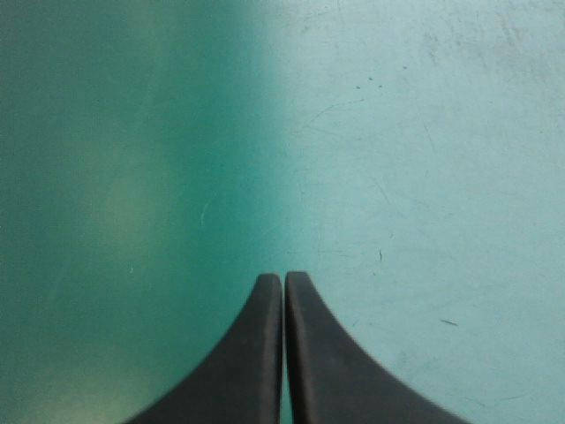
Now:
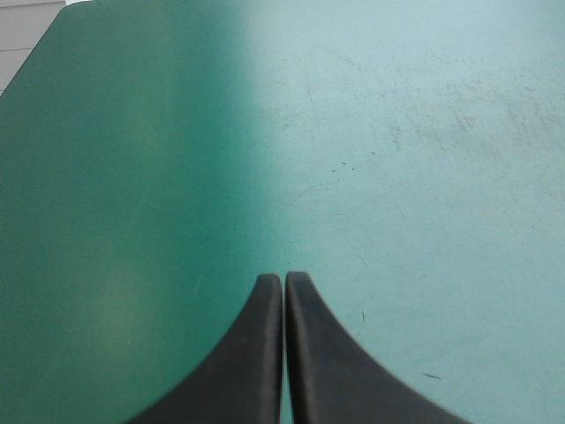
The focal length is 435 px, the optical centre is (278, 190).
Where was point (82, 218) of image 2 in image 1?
[76, 129]
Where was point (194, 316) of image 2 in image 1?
[200, 246]
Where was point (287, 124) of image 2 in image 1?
[307, 27]
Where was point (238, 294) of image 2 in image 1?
[248, 224]
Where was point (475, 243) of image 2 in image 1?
[510, 180]
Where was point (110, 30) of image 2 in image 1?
out of view
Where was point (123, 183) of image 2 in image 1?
[119, 90]
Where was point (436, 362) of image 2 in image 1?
[455, 308]
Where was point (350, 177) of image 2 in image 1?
[375, 95]
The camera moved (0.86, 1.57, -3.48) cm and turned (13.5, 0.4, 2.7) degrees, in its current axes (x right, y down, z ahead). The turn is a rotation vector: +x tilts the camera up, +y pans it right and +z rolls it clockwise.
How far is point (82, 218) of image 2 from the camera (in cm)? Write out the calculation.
In image 1: (76, 129)
Lens distortion: small
Without the rotation = (76, 129) rotated by (-13.5, -0.4, -2.7) degrees = (73, 242)
Parallax in y = 242 − 218 = 24 px
Pixels from centre = 242 − 190 = 52 px
Depth = (focal length × move down − pixels from centre × move ahead) / parallax = (435 × 1.57 − 52 × (-3.48)) / 24 = (682.95 − (-180.96)) / 24 = 863.91 / 24 = 36.0 cm
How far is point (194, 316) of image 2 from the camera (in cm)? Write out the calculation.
In image 1: (200, 246)
Lens distortion: small
Without the rotation = (200, 246) rotated by (-13.5, -0.4, -2.7) degrees = (197, 360)
Parallax in y = 360 − 316 = 44 px
Pixels from centre = 360 − 190 = 170 px
Depth = (focal length × move down − pixels from centre × move ahead) / parallax = (435 × 1.57 − 170 × (-3.48)) / 44 = (682.95 − (-591.6)) / 44 = 1274.55 / 44 = 29.0 cm
